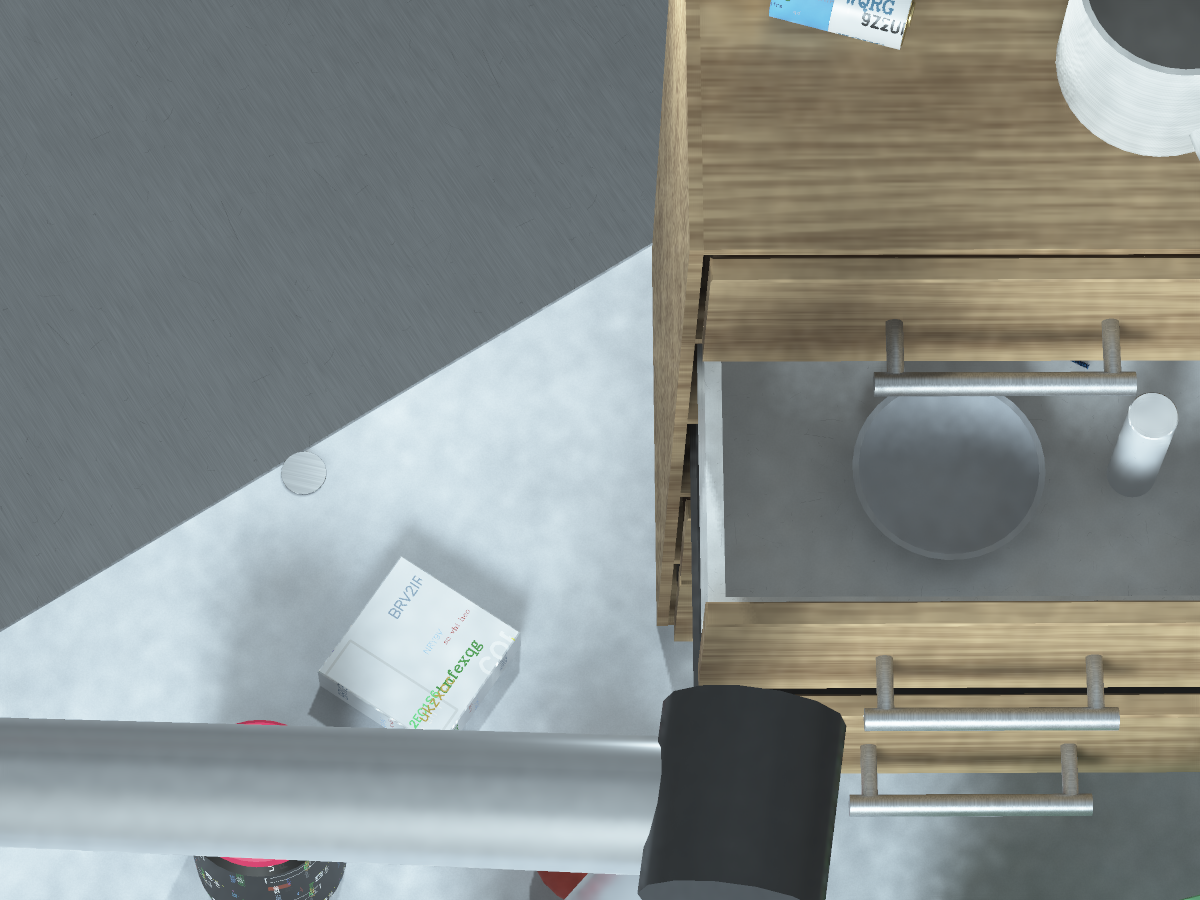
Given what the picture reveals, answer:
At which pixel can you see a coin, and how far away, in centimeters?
[303, 473], 254.0 centimeters

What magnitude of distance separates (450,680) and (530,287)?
884mm

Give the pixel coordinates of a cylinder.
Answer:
[1142, 444]

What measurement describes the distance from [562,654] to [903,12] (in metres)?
0.62

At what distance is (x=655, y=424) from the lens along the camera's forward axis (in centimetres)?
252.5

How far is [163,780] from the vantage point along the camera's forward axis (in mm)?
1882

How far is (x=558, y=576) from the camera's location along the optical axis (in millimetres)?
2524

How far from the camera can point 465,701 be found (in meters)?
2.47

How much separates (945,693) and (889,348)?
222mm

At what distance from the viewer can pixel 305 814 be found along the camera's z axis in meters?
1.85

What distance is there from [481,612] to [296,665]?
109 millimetres

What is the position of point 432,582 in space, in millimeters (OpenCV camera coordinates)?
(-93, 73, 2493)

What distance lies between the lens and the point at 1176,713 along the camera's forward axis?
2161 millimetres

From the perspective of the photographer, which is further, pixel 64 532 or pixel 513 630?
pixel 64 532

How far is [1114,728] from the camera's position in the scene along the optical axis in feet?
6.87

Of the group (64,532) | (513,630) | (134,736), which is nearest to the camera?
(134,736)

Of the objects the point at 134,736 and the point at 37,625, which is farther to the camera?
the point at 37,625

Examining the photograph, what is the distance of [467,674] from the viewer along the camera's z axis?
2475 mm

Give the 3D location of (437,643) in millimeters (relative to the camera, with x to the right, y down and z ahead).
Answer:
(-89, 106, 2481)
